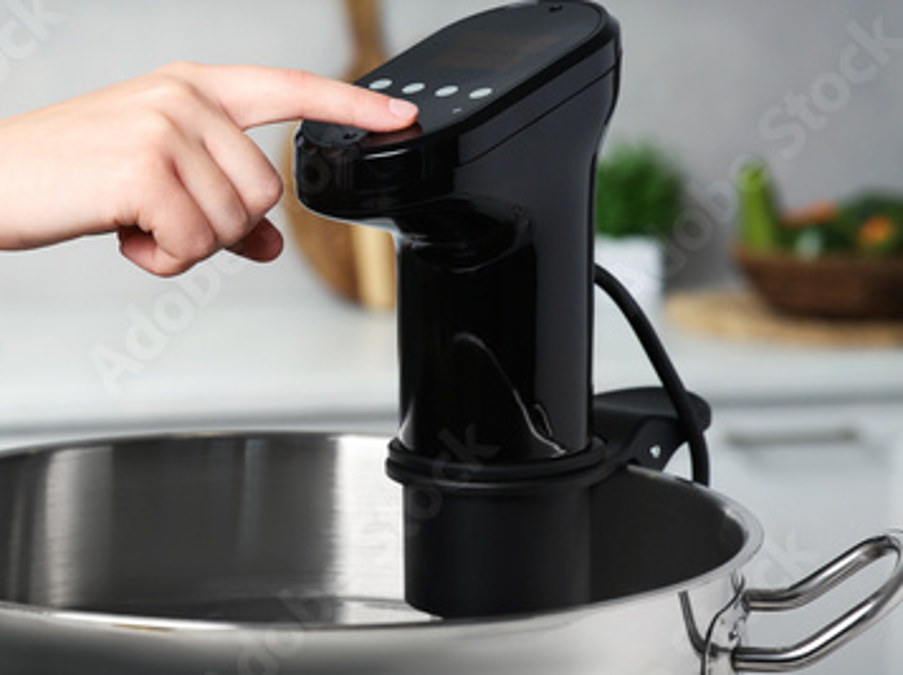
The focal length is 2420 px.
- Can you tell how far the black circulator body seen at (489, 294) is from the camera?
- 87.9 centimetres.
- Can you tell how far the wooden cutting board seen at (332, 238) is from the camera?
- 282.1 centimetres.
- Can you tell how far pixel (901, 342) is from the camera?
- 248.1 centimetres.
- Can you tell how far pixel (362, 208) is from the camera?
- 83.4 centimetres.
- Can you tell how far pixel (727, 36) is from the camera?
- 299.6 centimetres.
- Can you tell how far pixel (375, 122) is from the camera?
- 83.5 centimetres.
